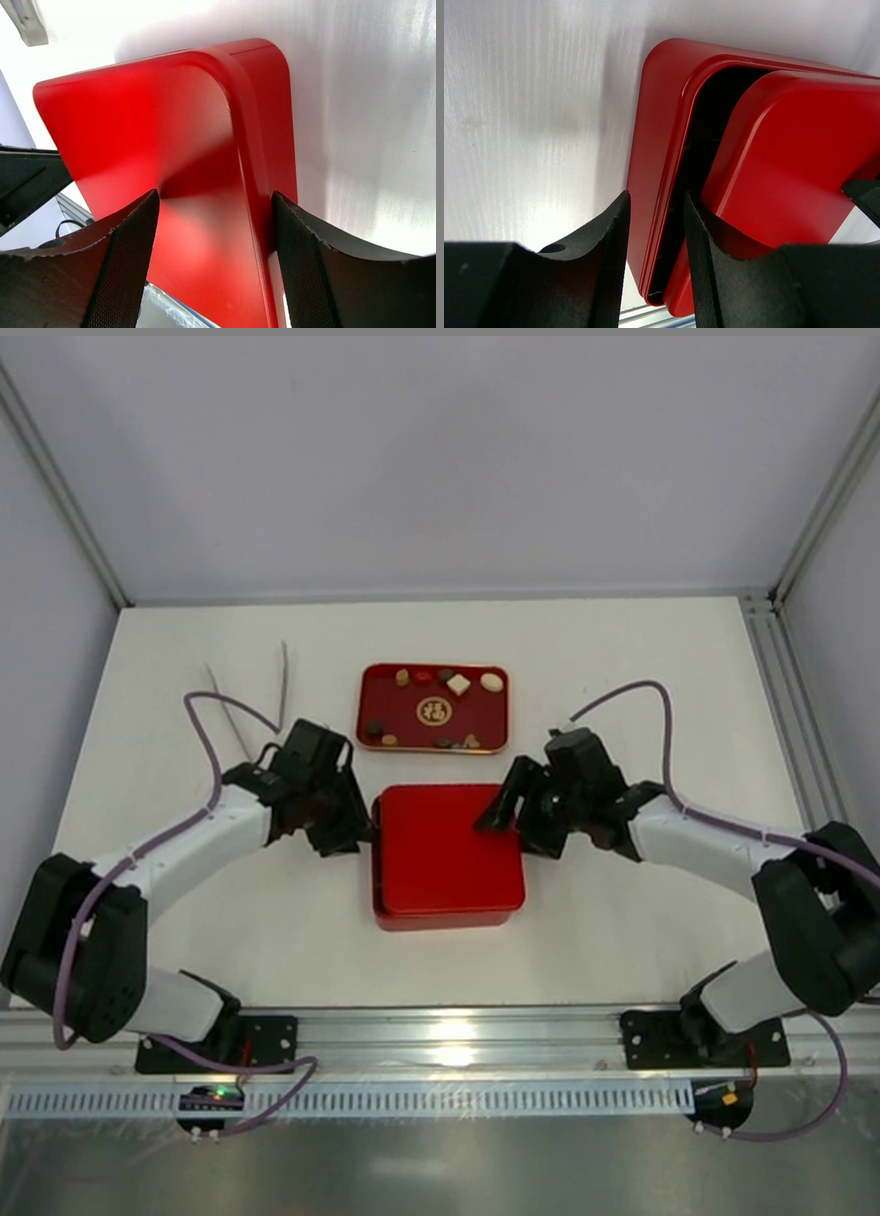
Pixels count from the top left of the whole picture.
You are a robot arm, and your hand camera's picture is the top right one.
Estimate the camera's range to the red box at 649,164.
0.160 m

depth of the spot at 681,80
0.125 m

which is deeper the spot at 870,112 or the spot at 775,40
the spot at 775,40

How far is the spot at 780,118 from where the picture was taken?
0.117 m

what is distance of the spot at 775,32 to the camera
0.189 m

